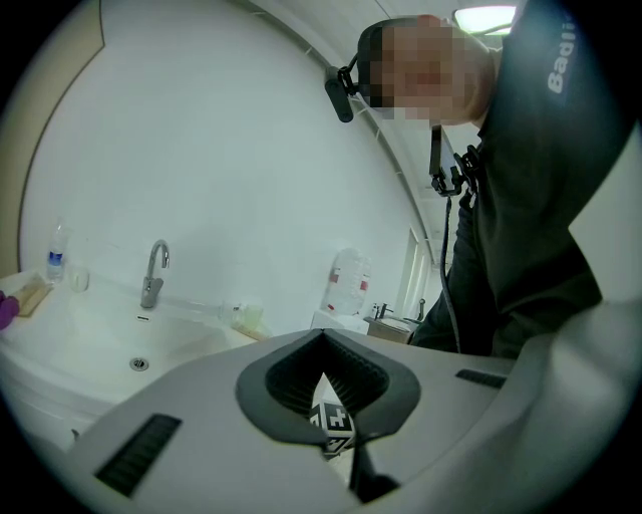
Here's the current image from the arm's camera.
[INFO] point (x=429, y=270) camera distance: 3.43 m.
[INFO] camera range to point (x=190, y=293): 0.52 m.
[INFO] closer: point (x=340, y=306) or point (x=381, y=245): Point (x=340, y=306).
